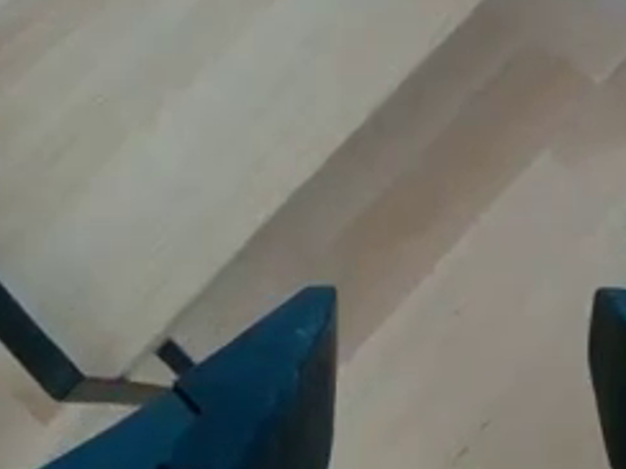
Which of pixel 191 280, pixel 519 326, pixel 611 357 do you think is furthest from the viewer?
pixel 519 326

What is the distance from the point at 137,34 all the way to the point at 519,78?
0.23 m

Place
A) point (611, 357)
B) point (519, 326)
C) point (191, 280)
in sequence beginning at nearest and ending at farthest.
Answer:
1. point (611, 357)
2. point (191, 280)
3. point (519, 326)

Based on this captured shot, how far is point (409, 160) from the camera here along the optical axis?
1.520 feet

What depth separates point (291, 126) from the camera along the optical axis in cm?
31.4

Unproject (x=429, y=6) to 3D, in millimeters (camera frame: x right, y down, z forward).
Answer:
(46, -89, 317)

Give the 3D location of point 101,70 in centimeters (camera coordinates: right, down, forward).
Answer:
(-8.2, -6.5, 33.0)

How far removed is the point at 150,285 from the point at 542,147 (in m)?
0.24

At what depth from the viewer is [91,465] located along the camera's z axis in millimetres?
65

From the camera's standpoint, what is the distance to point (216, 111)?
1.050ft

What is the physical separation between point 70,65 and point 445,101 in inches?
8.59

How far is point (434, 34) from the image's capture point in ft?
1.03

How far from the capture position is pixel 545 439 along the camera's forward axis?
0.42 meters

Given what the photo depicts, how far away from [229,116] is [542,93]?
217mm

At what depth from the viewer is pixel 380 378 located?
0.44 meters

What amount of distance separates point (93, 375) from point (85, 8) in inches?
5.69

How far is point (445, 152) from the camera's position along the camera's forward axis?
461 mm

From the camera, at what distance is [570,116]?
0.45 meters

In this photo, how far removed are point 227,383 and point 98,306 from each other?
0.24 metres

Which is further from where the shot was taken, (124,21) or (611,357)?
(124,21)

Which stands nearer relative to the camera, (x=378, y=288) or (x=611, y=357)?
(x=611, y=357)

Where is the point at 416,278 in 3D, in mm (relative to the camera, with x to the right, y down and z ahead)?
(57, 23, 448)

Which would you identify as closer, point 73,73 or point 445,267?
point 73,73
